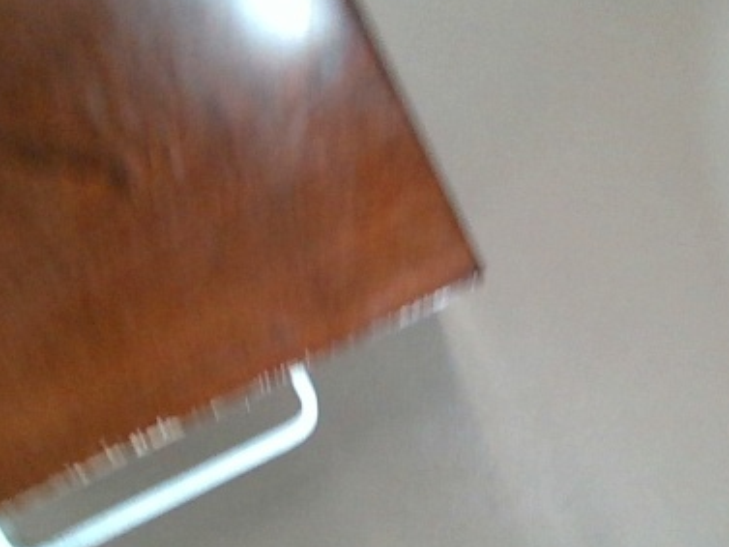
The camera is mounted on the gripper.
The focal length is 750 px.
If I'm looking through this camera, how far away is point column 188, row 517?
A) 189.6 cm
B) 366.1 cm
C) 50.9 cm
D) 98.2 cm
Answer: C
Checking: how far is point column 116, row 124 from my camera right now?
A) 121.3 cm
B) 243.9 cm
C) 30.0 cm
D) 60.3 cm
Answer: C
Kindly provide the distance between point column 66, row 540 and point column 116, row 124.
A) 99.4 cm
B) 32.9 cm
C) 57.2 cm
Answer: B
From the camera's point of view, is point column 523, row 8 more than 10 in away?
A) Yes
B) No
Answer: A
